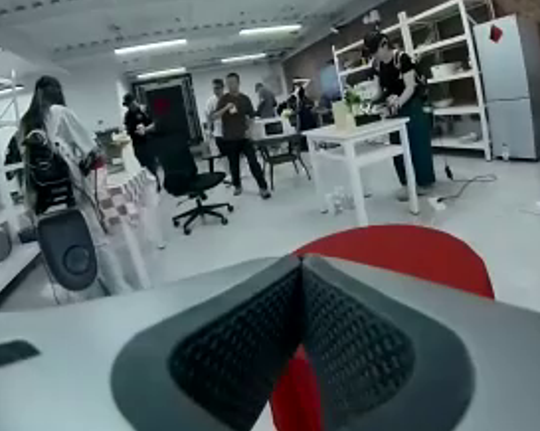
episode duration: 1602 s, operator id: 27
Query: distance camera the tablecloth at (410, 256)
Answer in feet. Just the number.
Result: 2.2
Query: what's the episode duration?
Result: The episode duration is 1602 s.
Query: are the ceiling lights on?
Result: Yes, they're lit.
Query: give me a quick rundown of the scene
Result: It's a bright indoor workspace with a pale floor and several people standing around tables. There are white shelves along the back right and a dark office chair out on the floor. Gripper jaws with dark textured pads fill the foreground, with a red rounded surface behind them.
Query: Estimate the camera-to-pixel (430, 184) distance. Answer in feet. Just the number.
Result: 8.6
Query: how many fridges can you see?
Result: There is one fridge, at the right side of the room.
